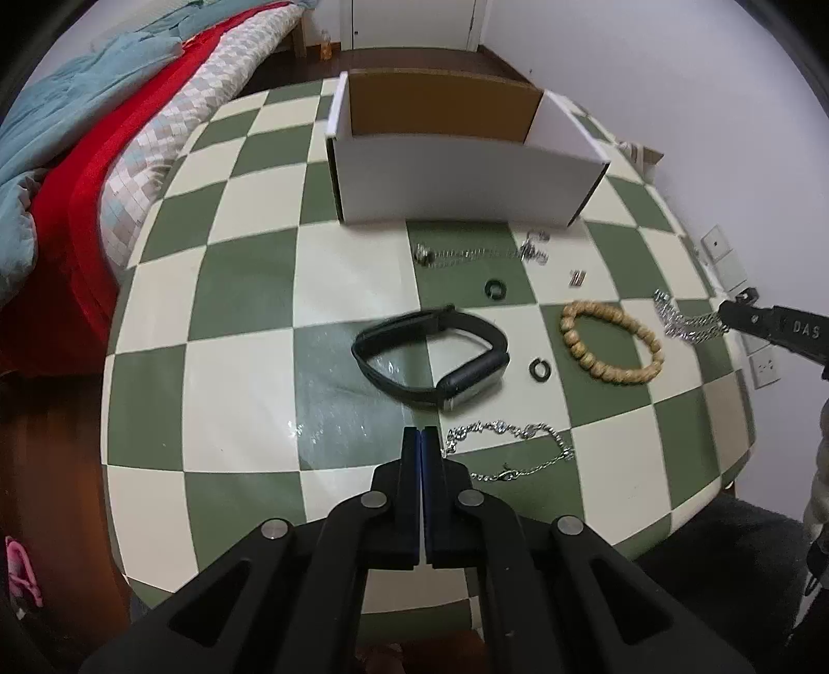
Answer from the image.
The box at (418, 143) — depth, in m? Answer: 0.148m.
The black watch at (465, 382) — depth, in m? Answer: 0.140m.
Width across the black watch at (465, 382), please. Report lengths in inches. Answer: Something like 2.9in.
